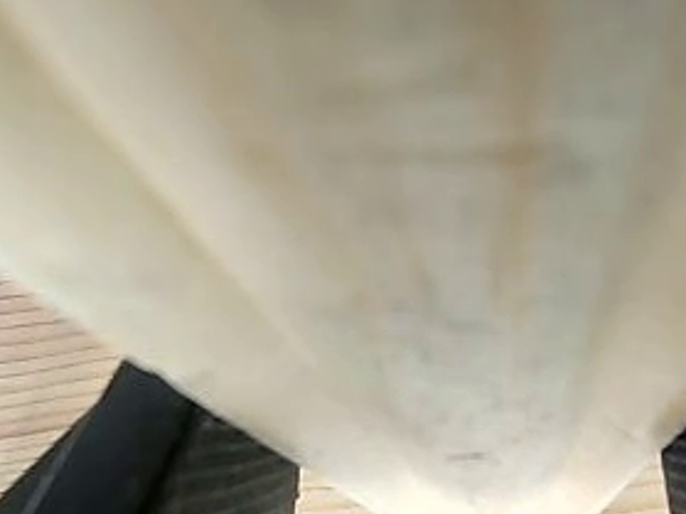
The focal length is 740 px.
Q: From the spot at 357,453, how far is the spot at 483,480, in meters?
A: Roughly 0.014 m.
Q: distance camera the spot at 357,453
(Unit: meters)
A: Roughly 0.074 m.
Q: Along the viewing direction, how far away is the spot at 547,414, in meters?
A: Roughly 0.067 m.
Q: For the log: distance between the spot at 547,414 and the spot at 574,402, in meters?
A: Roughly 0.003 m.
Q: If I'm looking through this camera, how far away is the spot at 574,402, in meters?
A: Roughly 0.066 m.
